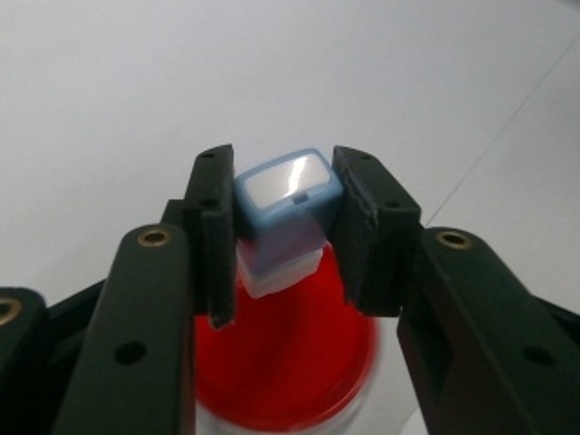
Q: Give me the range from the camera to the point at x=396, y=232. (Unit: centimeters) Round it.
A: 8 centimeters
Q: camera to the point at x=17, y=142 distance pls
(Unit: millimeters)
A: 170 millimeters
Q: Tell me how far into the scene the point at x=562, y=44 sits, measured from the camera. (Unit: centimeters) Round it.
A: 29 centimeters
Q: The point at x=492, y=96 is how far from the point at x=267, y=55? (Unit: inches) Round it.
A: 5 inches
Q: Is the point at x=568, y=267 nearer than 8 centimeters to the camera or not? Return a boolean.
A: false
